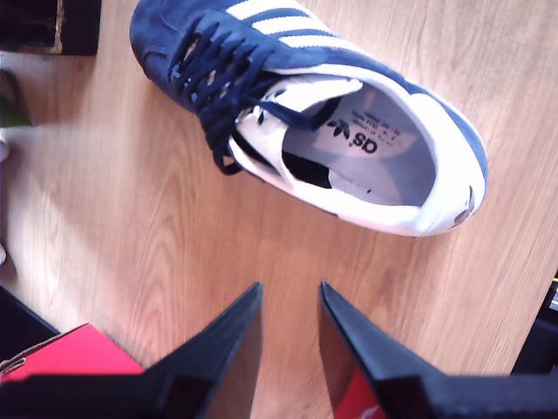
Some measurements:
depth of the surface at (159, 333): 15 inches
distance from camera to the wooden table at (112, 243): 16 inches
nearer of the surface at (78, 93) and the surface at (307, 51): The surface at (307, 51)
